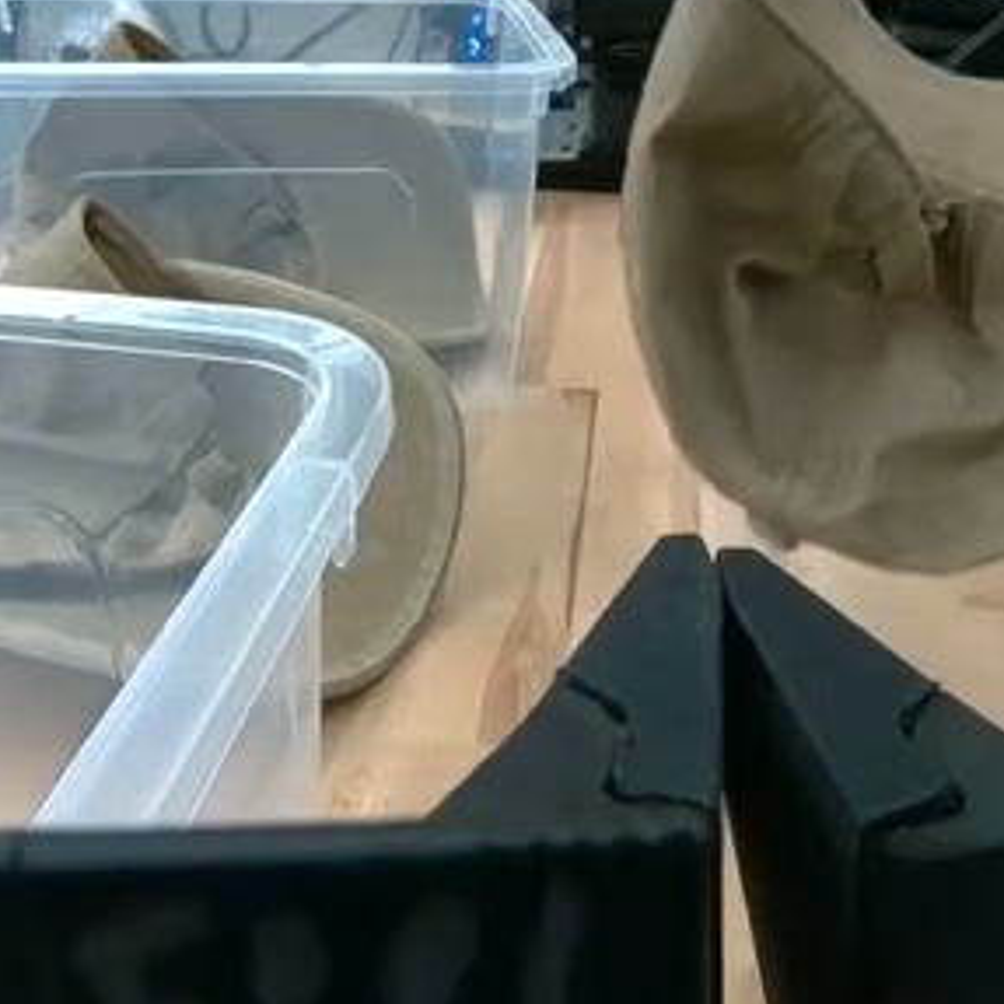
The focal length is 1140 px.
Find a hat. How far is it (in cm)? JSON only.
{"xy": [306, 190], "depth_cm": 43.1}
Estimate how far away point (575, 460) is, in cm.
46.8
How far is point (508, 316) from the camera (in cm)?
49.2
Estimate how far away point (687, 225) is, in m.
0.293
